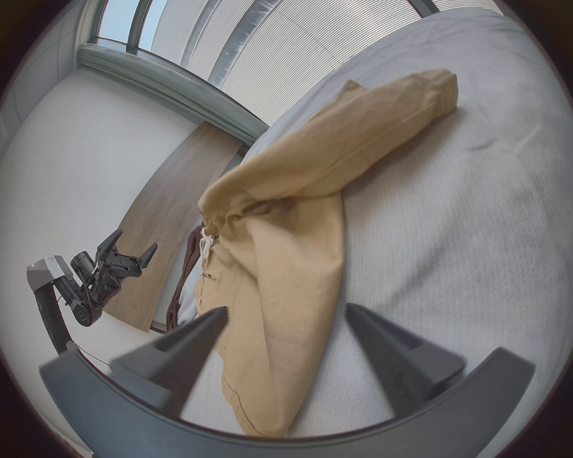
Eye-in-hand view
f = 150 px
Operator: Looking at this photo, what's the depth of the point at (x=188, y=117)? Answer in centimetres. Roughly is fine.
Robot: 100
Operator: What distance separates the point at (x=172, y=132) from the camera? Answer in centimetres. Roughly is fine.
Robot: 93
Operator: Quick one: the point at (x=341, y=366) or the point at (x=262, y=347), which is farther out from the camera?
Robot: point at (x=262, y=347)
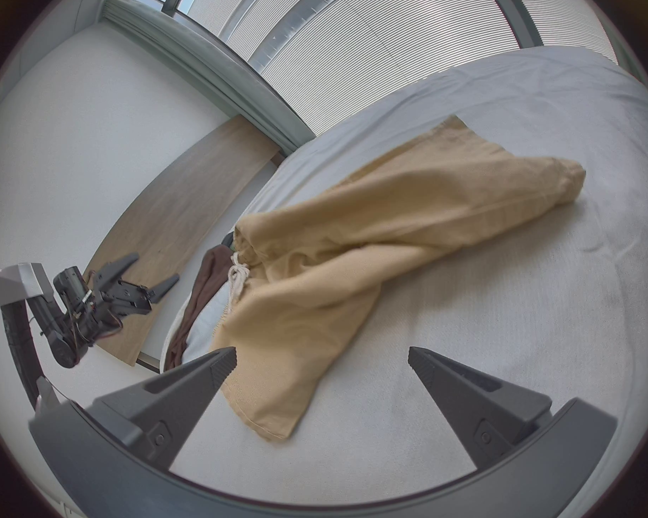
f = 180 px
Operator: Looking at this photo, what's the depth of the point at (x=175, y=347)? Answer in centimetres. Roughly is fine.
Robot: 33
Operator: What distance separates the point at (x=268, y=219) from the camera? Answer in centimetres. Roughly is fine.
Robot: 19
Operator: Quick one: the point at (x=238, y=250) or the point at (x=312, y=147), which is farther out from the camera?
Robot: point at (x=312, y=147)
